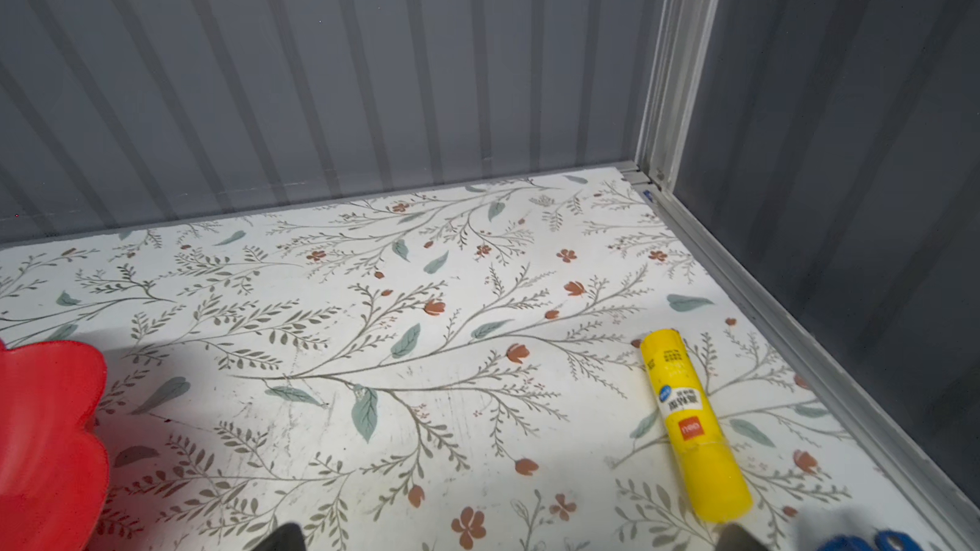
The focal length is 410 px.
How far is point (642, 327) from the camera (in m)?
0.282
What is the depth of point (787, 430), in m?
0.225
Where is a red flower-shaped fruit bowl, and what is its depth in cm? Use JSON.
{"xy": [26, 458], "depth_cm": 20.9}
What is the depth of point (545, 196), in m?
0.409
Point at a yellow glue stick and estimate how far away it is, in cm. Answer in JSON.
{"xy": [717, 488], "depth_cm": 18.4}
